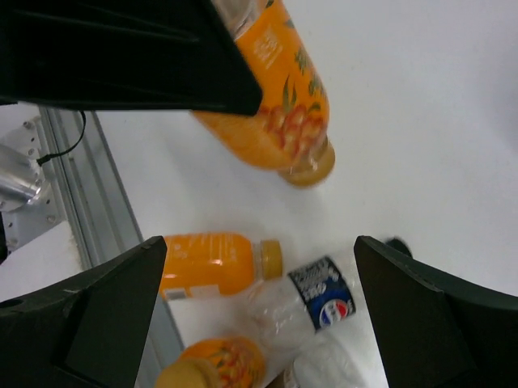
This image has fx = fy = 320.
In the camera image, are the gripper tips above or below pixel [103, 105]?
In the camera image, the gripper tips are below pixel [103, 105].
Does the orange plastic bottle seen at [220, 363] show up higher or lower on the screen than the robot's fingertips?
In the picture, the orange plastic bottle seen at [220, 363] appears lower than the robot's fingertips.
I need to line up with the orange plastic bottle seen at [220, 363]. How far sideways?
30 mm to the left, roughly.
